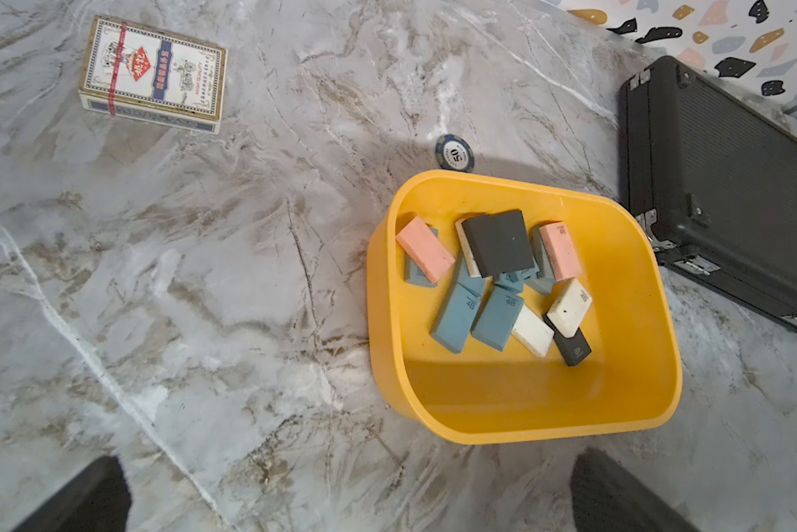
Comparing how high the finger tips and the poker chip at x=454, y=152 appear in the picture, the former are lower.
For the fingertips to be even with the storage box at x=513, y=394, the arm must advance 19.3 cm.
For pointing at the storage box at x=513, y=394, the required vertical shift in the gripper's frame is down.
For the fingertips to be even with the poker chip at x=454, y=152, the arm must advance 32.6 cm.
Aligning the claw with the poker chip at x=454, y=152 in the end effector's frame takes 9.4 cm to the right and 4.3 cm down.
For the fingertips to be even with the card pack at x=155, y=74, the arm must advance 25.2 cm.
